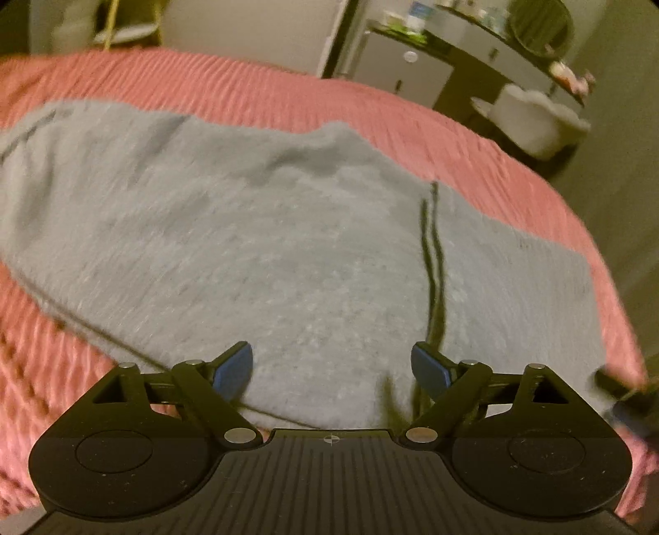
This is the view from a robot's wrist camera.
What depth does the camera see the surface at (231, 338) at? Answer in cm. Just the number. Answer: 16.5
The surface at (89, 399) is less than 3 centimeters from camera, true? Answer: no
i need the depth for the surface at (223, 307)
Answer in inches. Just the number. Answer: 6.8
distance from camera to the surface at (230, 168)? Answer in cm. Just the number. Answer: 23.7
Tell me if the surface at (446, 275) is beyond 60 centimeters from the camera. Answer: no
